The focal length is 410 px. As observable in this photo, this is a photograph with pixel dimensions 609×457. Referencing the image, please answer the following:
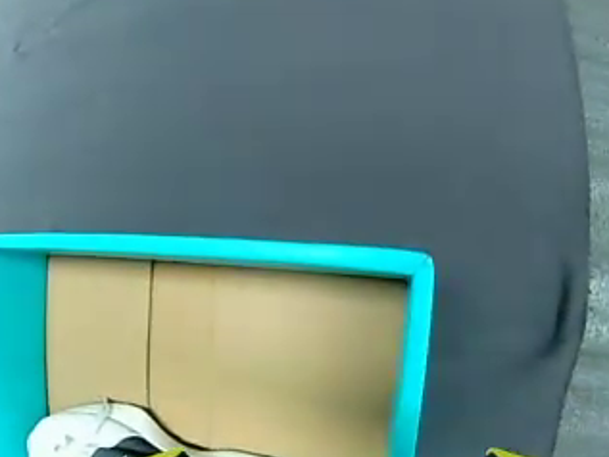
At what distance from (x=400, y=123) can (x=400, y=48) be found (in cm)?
7.2

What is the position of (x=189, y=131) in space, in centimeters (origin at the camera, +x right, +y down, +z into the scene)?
(-10.2, -8.9, 34.6)

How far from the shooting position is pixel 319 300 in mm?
290

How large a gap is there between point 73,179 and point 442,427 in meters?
0.416

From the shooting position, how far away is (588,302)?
0.803 ft

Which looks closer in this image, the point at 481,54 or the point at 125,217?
the point at 481,54

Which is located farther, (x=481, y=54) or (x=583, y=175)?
(x=481, y=54)

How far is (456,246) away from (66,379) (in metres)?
0.382

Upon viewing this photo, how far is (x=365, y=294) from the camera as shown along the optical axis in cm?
28.2

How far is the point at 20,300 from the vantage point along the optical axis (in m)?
0.325

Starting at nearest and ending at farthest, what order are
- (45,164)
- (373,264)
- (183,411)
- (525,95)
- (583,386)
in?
1. (373,264)
2. (583,386)
3. (525,95)
4. (183,411)
5. (45,164)

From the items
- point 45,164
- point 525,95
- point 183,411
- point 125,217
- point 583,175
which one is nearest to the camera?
point 583,175

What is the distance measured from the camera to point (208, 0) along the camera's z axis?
1.221 ft

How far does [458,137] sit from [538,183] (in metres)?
0.071

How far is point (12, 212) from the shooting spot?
40.3cm

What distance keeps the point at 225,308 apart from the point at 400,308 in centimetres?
13.3

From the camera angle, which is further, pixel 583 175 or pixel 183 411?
pixel 183 411

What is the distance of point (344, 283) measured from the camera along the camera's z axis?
0.287m

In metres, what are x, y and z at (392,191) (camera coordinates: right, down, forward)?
(0.064, -0.029, 0.294)

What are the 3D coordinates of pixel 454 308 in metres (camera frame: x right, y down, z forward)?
(0.106, 0.055, 0.270)

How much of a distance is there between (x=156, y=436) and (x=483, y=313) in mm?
274

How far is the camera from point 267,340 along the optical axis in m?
0.294

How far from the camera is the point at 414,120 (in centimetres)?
29.9
